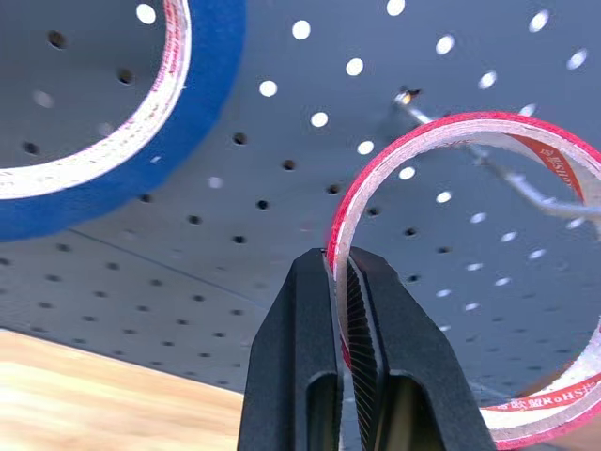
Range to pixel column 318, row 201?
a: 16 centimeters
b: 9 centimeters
a
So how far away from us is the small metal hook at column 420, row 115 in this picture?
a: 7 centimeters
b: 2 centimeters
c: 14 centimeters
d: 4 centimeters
c
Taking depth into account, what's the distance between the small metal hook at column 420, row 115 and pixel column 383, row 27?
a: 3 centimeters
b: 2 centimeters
a
